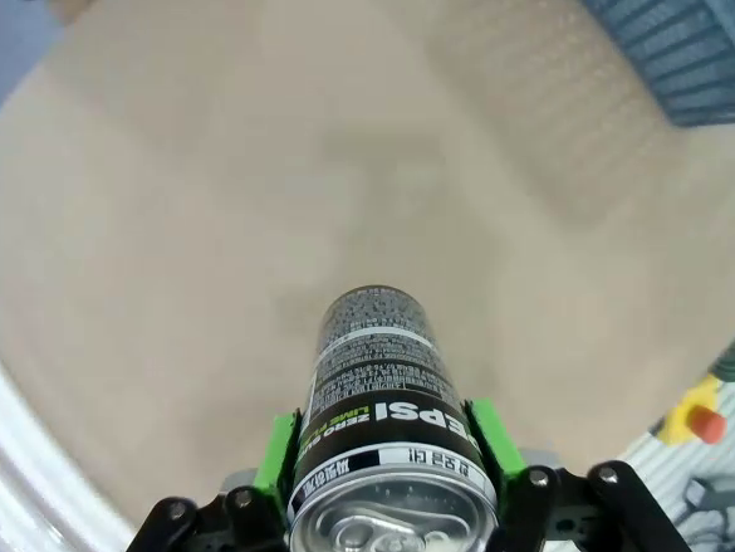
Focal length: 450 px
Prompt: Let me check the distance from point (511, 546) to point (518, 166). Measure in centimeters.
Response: 28.4 cm

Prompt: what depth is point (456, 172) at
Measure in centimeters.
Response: 31.2 cm

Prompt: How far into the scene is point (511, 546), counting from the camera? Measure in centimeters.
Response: 7.4 cm

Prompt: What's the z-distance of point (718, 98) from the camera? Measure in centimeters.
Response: 23.6 cm

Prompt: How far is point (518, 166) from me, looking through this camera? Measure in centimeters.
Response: 31.2 cm

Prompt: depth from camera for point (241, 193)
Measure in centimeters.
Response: 31.0 cm

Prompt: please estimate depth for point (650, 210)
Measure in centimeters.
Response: 31.7 cm

